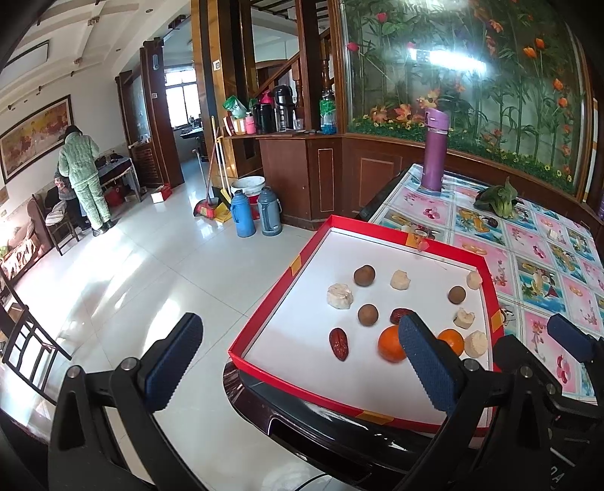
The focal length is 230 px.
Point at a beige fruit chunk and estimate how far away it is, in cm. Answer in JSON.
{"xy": [340, 299], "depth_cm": 24.0}
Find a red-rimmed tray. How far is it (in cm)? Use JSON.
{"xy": [282, 346], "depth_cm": 21.4}
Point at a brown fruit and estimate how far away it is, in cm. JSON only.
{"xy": [338, 342], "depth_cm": 20.5}
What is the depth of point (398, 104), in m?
1.15
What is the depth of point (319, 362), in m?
0.20
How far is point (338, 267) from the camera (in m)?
0.31
